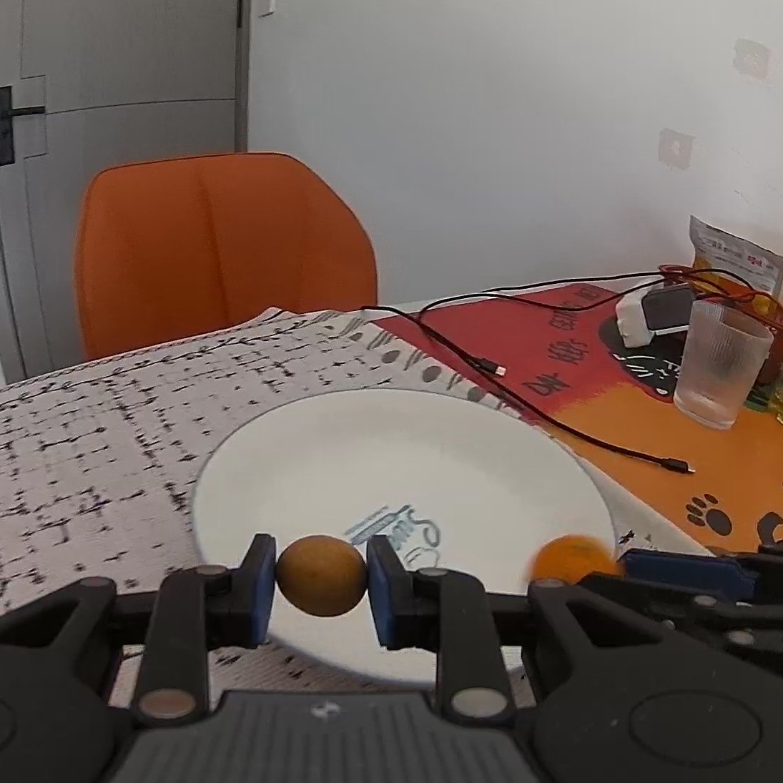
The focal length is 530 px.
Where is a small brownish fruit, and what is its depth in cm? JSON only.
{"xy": [321, 576], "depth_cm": 12.9}
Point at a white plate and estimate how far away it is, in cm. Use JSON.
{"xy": [472, 445], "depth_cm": 31.3}
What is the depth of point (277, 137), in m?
1.431
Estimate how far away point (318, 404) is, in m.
0.320
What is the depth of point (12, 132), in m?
1.146
